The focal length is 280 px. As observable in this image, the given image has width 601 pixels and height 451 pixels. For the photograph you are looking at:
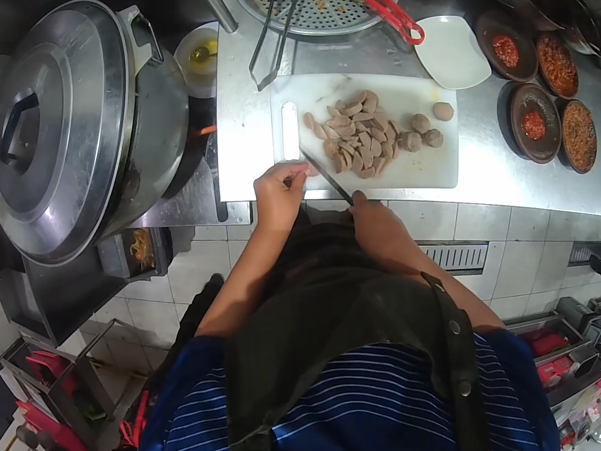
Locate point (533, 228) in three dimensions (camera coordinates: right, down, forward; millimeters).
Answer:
(1524, -8, 1341)

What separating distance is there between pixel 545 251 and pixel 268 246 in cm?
206.7

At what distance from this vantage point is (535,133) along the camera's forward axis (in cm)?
39.8

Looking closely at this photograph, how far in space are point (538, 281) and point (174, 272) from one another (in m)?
2.536

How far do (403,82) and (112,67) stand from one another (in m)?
0.456

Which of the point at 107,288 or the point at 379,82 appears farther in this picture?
the point at 107,288

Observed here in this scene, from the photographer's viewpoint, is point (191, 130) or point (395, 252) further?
point (191, 130)

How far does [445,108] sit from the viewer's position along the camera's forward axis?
15.52 inches

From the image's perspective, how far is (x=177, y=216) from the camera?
30.54 inches

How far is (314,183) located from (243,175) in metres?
0.123

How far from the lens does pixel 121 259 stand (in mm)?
914

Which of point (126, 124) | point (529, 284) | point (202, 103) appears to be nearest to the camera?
point (126, 124)

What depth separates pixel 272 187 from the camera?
1.266ft

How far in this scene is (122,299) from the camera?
5.641ft

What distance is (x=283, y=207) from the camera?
1.293 ft

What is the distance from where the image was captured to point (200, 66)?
63.9 centimetres

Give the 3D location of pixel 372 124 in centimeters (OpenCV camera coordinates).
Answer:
(11.4, -16.2, 41.3)

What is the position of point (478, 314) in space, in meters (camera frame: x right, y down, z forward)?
(0.240, 0.117, 0.305)

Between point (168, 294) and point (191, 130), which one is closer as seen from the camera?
point (191, 130)

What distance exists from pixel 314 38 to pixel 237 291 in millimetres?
430

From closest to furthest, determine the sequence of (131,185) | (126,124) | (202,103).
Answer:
(126,124) → (131,185) → (202,103)

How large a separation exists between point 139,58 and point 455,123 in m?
0.521

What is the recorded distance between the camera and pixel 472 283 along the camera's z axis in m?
1.443
